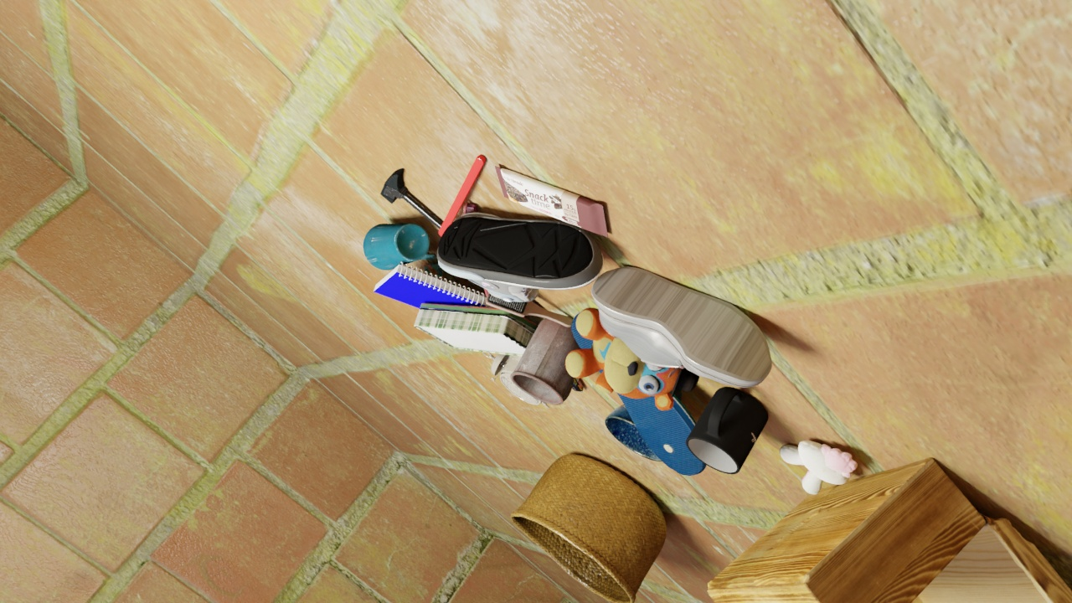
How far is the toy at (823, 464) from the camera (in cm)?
100.6
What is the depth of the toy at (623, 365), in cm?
102.0
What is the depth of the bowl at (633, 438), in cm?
123.0
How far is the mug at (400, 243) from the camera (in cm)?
122.9
